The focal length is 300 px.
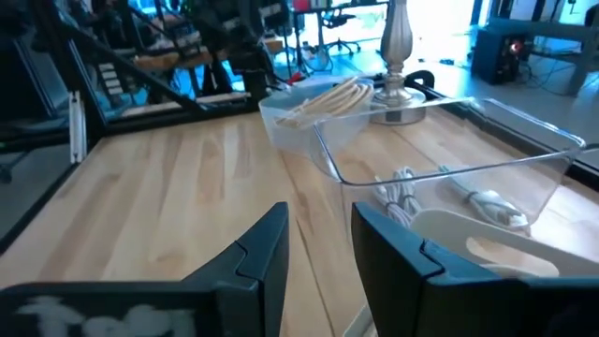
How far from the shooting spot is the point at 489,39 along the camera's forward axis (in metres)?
3.09

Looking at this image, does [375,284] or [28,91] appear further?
[28,91]

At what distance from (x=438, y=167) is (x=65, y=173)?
0.63m

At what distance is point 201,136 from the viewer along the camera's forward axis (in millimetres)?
624

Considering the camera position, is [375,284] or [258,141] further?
[258,141]

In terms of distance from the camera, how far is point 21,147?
65.9 cm

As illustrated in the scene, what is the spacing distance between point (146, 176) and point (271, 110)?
23.4 cm

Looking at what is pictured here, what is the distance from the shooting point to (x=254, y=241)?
0.08 metres

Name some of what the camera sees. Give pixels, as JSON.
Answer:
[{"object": "USB cables", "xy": [473, 198]}]

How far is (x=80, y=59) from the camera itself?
1.976 feet

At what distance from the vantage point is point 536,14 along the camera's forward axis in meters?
3.17

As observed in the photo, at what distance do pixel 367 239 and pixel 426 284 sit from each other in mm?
32

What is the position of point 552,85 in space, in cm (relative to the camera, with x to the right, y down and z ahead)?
(243.3, -77.8, 288.3)

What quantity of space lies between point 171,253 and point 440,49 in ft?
14.93

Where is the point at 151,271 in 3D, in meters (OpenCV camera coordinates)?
(-0.157, 0.111, 0.326)

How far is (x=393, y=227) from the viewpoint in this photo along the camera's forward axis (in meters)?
0.09

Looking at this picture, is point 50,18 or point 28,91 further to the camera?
point 28,91

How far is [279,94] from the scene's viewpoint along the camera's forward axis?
21.86 inches
